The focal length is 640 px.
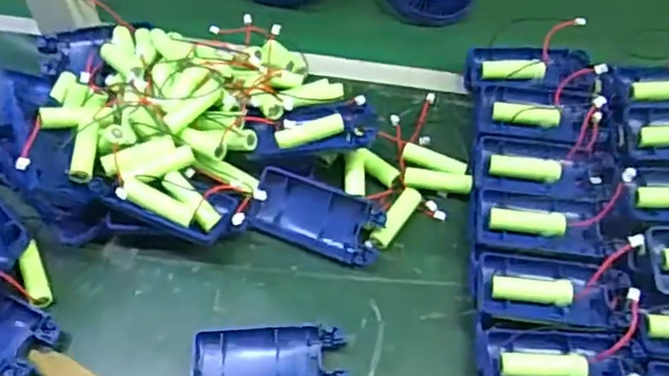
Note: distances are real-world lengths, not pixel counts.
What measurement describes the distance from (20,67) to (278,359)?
12.59 inches

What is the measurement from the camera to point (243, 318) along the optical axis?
1.388ft

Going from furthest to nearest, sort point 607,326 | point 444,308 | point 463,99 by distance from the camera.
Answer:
point 463,99 > point 444,308 > point 607,326

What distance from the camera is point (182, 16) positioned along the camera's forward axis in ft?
2.032

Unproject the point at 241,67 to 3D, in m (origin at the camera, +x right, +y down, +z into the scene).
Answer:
(-0.071, -0.092, 0.493)

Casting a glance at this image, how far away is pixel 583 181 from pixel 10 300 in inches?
15.82

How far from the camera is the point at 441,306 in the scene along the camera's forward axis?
0.435 metres

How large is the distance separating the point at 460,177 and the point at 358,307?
0.414ft

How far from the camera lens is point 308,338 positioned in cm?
41.2

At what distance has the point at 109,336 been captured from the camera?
1.361 ft

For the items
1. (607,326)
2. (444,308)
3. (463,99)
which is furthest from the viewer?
(463,99)

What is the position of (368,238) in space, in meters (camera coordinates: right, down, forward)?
(0.024, 0.035, 0.452)

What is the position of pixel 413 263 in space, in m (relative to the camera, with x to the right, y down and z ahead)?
(0.055, 0.052, 0.450)

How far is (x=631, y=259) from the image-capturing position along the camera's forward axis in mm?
421

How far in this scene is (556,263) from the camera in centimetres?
42.5

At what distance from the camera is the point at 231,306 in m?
0.427

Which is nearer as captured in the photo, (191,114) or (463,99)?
(191,114)

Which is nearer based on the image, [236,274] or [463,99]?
[236,274]

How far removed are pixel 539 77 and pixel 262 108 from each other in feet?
0.736

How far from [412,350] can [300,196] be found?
131mm

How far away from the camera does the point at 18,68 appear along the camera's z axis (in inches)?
20.34

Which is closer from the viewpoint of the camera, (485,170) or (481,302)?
(481,302)

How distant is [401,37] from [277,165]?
10.31 inches
